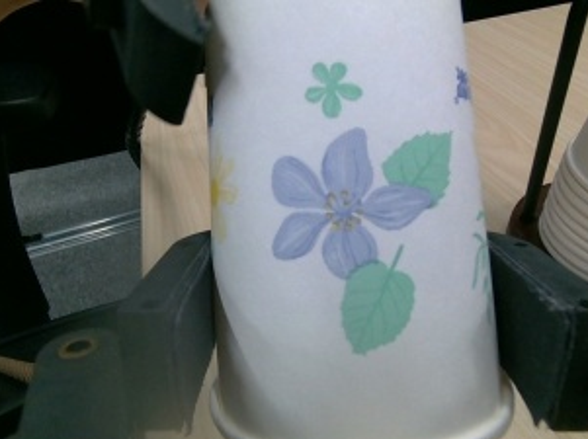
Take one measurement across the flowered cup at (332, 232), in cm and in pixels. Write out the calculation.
True size ≈ 4.4 cm
Opposite edges: (213, 234), (483, 231)
Apparent size = sqrt((483 - 213)^2 + (234 - 231)^2) = 270 px
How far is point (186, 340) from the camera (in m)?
0.063
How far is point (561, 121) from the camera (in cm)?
31.3
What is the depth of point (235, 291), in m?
0.067
